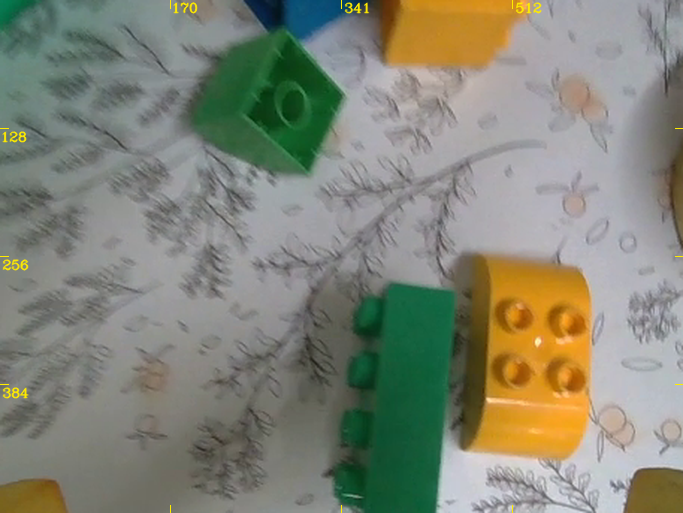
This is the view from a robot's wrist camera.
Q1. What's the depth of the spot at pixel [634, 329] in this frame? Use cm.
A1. around 19 centimetres

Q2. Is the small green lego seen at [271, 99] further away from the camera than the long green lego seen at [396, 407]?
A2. yes

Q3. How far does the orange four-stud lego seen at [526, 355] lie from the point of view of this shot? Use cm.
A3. around 17 centimetres

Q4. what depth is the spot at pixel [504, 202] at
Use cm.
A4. around 20 centimetres

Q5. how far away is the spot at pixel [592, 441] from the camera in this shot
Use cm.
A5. around 18 centimetres

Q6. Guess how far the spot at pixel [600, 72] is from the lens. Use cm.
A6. around 22 centimetres

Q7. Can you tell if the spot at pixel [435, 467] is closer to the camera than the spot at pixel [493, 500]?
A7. yes

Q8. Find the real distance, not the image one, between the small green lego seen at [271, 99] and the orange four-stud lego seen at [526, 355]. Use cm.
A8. around 11 centimetres

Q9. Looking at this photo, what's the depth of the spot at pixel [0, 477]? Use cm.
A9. around 16 centimetres

